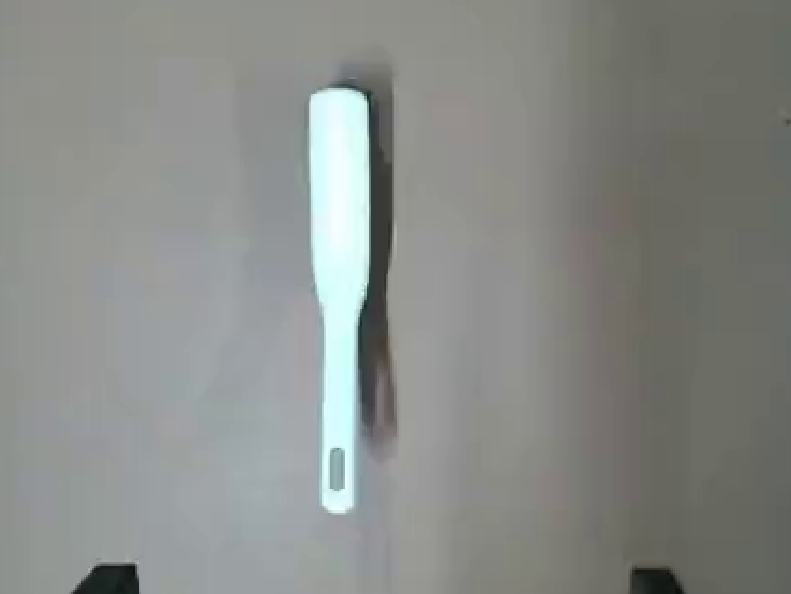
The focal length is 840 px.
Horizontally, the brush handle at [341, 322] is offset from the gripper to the left.
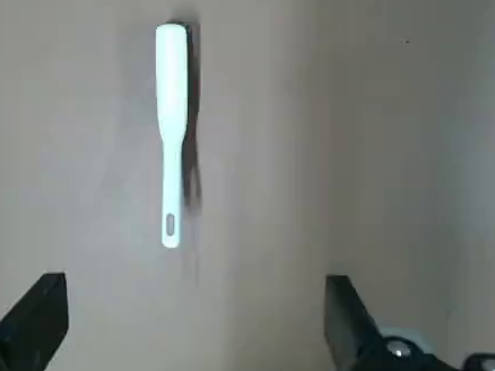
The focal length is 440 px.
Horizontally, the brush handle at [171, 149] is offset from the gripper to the left.
